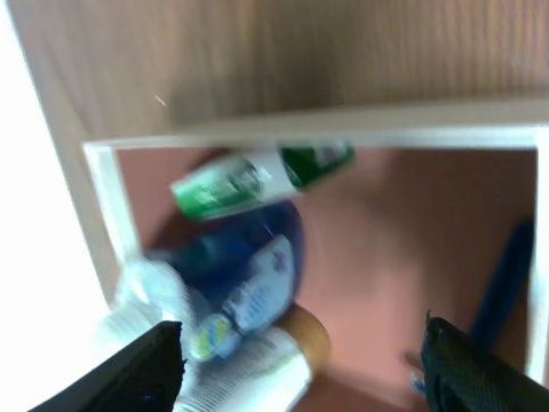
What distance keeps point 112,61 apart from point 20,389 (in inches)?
15.00

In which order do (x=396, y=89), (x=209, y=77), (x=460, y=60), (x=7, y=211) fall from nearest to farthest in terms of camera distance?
(x=460, y=60) → (x=396, y=89) → (x=209, y=77) → (x=7, y=211)

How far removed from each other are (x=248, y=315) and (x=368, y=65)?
14.3 cm

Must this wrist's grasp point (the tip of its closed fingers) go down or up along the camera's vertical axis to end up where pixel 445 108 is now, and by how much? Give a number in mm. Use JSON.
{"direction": "up", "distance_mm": 75}

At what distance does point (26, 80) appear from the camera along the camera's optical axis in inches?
16.66

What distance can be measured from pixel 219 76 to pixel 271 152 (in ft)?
0.373

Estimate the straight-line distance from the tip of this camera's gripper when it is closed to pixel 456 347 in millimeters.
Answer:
39

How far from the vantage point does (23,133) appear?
16.63 inches

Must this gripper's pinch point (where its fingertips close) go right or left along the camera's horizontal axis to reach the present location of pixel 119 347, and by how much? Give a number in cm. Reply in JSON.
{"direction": "left", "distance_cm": 7.0}

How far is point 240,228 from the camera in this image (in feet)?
0.679

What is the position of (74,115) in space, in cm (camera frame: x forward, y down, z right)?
(38.7, -9.3, -20.3)

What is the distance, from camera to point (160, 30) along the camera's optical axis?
26.5cm

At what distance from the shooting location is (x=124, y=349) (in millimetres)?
81

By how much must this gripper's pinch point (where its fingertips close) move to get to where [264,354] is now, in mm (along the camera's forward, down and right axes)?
(122, 53, -10)

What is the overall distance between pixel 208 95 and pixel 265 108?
5.1 centimetres

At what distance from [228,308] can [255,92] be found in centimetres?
12.8

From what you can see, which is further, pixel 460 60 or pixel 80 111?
pixel 80 111

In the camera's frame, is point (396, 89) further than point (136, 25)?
No

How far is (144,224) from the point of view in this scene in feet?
0.705

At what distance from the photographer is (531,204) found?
0.493ft

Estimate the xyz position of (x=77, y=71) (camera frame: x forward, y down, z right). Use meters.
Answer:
(0.356, -0.126, -0.185)

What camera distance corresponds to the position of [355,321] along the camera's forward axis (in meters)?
0.232

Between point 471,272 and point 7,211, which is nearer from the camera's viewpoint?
point 471,272

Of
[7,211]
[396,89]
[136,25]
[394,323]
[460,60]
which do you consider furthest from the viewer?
[7,211]

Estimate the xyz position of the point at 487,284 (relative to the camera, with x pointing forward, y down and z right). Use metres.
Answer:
(0.172, 0.038, 0.103)

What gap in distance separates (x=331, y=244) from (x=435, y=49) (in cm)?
12.0

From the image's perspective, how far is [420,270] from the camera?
0.634 ft
